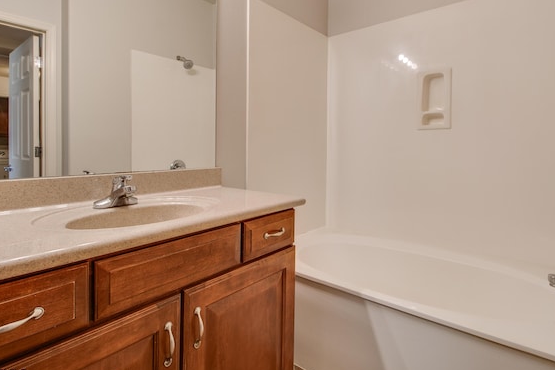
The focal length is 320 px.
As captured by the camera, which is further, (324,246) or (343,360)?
(324,246)

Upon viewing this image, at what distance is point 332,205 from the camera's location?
2448 mm

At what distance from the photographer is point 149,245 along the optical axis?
30.8 inches

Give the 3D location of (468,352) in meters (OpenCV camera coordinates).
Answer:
(0.66, 0.57, 1.13)

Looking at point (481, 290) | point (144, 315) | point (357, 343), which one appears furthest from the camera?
point (481, 290)

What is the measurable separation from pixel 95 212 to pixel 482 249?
195 centimetres

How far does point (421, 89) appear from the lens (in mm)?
1977

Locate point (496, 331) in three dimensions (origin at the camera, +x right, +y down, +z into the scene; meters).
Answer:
(0.71, 0.48, 1.07)

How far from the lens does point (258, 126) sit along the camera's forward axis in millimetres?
1809

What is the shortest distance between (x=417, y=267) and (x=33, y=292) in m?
1.86

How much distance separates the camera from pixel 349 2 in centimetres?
229

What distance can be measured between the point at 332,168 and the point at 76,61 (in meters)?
1.73

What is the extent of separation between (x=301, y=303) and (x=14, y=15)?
158 cm

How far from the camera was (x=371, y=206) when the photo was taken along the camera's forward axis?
226 centimetres

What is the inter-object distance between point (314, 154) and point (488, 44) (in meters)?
1.18

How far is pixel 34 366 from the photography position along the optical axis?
1.97 ft

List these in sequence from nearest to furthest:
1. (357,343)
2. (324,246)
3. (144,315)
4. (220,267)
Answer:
(144,315)
(220,267)
(357,343)
(324,246)

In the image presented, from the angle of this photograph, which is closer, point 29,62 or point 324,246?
point 29,62

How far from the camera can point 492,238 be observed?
5.98ft

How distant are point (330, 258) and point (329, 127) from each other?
0.96 m

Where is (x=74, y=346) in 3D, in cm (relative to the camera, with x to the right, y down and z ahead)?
(-41, 32, 65)

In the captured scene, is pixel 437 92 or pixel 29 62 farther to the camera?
pixel 437 92

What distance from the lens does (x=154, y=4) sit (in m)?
1.40
